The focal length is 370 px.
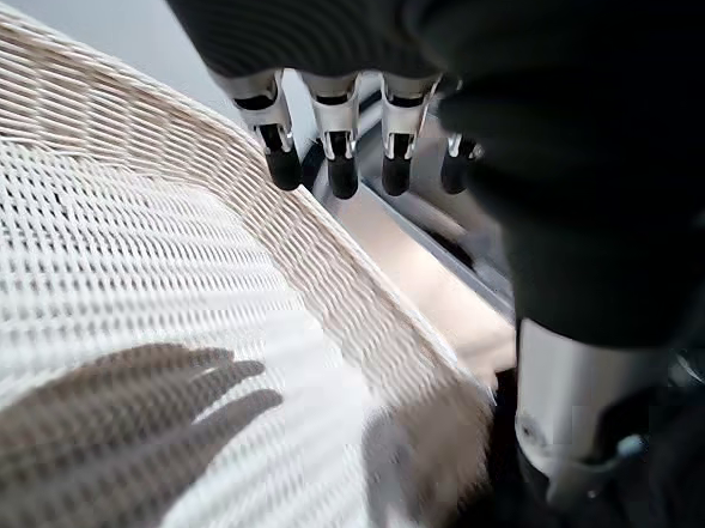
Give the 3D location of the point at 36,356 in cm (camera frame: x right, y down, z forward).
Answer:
(-12.4, 3.6, 14.4)

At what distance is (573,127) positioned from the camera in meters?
0.048

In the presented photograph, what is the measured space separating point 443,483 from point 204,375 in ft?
0.592

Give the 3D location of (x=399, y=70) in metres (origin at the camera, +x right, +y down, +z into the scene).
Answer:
(0.009, -0.037, 0.075)

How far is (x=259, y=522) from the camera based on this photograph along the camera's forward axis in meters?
0.153

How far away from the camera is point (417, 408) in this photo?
0.279m

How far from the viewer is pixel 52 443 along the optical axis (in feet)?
0.414

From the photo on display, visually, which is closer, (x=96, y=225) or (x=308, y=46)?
(x=308, y=46)

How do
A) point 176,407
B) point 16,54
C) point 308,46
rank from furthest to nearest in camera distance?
point 16,54, point 176,407, point 308,46

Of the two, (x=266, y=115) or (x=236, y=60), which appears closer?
(x=236, y=60)

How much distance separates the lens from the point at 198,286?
0.240 m

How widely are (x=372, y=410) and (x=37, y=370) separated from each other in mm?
197

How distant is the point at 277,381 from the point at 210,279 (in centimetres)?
8.5

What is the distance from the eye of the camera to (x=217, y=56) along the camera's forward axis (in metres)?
0.080

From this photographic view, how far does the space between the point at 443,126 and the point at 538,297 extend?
33 mm

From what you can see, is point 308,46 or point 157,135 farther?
point 157,135

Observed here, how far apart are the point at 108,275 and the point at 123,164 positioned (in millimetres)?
124

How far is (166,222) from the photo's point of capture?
269 millimetres

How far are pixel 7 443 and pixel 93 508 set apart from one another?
0.035m

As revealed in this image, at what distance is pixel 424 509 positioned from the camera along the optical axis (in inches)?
9.01

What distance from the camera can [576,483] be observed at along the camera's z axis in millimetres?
74

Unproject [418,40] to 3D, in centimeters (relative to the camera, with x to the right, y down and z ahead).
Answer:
(1.0, -3.4, 6.1)

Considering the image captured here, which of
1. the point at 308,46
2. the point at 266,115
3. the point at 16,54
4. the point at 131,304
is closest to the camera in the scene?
the point at 308,46
